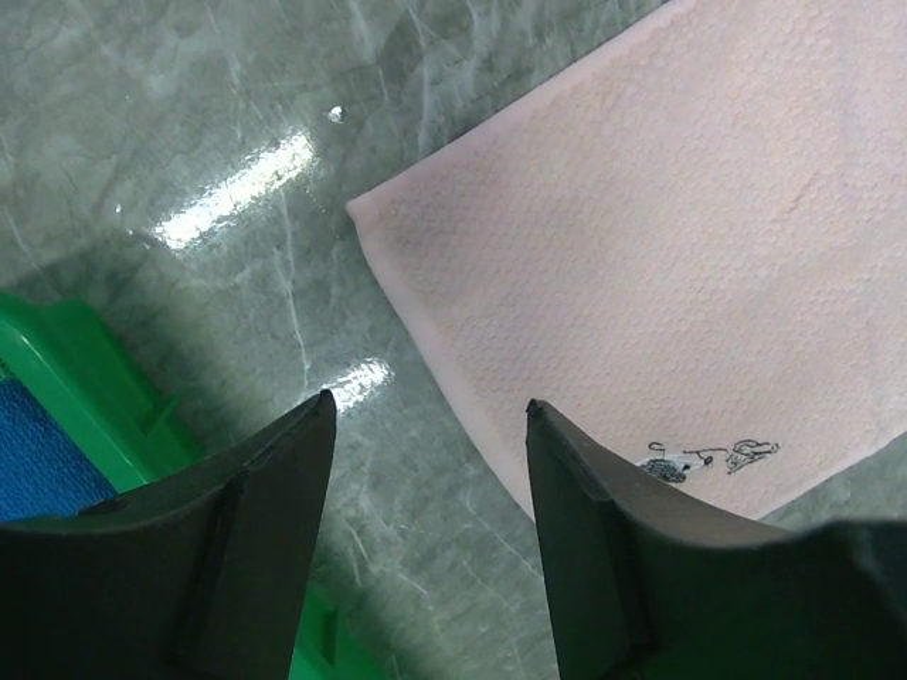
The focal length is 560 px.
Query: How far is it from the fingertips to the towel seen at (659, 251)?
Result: 14.0 cm.
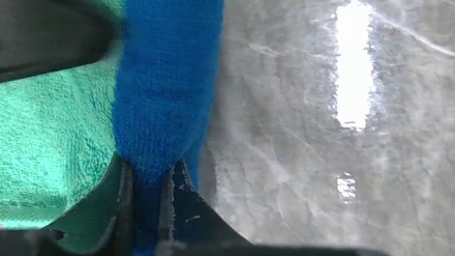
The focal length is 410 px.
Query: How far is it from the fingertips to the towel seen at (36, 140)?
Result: 5.9 cm.
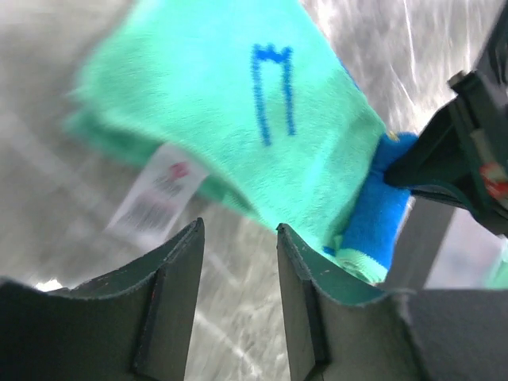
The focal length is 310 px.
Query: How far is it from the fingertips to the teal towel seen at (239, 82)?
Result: 8.3 cm.
